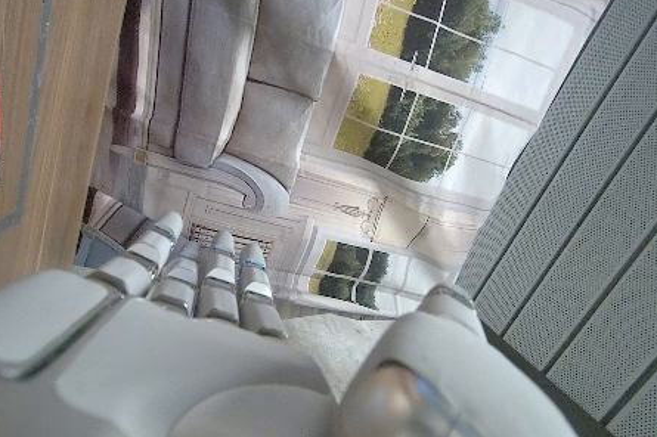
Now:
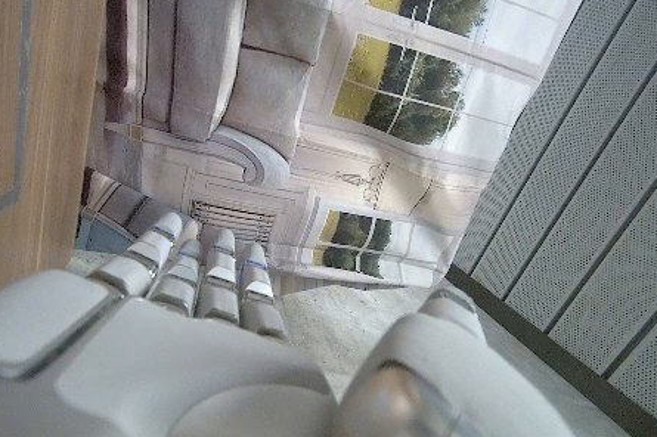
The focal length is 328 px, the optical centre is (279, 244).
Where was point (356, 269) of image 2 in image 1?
[352, 299]
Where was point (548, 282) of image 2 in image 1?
[547, 321]
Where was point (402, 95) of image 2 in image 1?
[401, 133]
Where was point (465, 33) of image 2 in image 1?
[464, 78]
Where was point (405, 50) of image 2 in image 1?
[405, 92]
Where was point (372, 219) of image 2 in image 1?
[369, 250]
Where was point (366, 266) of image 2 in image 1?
[362, 297]
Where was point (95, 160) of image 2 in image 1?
[99, 180]
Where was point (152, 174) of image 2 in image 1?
[154, 197]
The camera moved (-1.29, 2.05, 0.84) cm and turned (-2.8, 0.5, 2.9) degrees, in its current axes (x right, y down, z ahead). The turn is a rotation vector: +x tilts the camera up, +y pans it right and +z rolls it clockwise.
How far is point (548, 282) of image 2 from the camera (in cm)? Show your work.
Same point in image 1: (547, 321)
Lens distortion: small
Without the rotation = (547, 321) rotated by (2.8, -0.5, -2.9) degrees = (543, 290)
Shift in y = 290 - 282 = 8 px, too small to triangulate
Depth by eye ≈ 123.6 cm
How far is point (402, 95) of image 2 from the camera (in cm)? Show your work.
Same point in image 1: (401, 133)
Lens distortion: small, but non-square pixels can throw off triangulation
Depth by eye ≈ 65.3 cm
